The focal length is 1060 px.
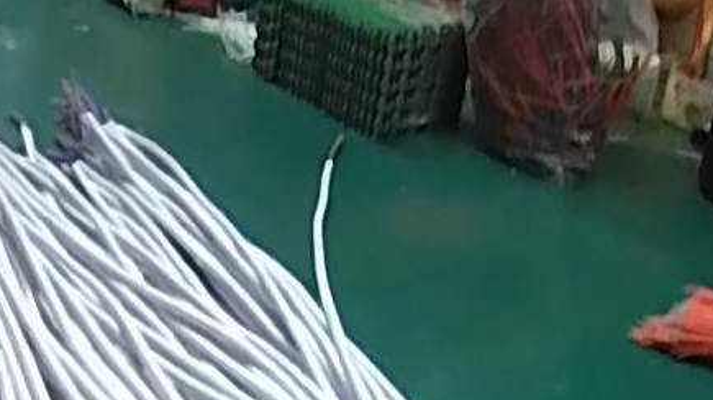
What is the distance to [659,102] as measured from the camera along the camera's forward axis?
102.9 cm

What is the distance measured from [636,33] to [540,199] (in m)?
0.14

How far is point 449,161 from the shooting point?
88.7 centimetres

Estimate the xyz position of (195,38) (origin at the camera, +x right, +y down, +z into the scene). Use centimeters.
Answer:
(-19.1, -19.1, 125.2)

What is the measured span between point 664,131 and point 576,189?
0.540 ft

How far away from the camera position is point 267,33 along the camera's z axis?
1076 millimetres

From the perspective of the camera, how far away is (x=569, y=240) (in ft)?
2.72

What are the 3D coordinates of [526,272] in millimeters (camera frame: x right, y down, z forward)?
(129, 56, 817)

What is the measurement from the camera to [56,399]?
0.44 metres

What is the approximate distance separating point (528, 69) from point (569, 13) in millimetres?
55

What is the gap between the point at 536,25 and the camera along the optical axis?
840 millimetres

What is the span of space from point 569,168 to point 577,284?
99 millimetres

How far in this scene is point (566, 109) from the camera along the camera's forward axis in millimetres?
854

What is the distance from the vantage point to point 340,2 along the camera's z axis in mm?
1001

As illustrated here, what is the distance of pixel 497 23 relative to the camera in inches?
33.92

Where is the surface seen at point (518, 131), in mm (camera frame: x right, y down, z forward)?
(131, -55, 874)
